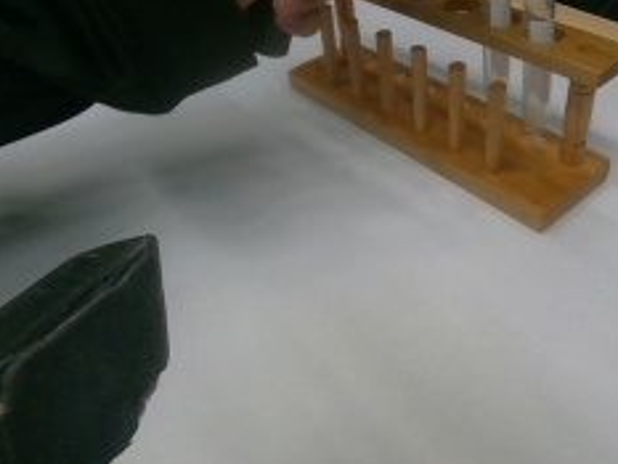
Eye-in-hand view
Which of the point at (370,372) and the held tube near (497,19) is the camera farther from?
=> the held tube near (497,19)
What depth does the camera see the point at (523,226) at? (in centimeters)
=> 31.3 cm
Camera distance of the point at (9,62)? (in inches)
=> 11.2 in
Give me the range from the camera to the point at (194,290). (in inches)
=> 12.5 in
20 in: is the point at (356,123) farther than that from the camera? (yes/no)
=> no
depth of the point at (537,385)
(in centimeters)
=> 24.2 cm
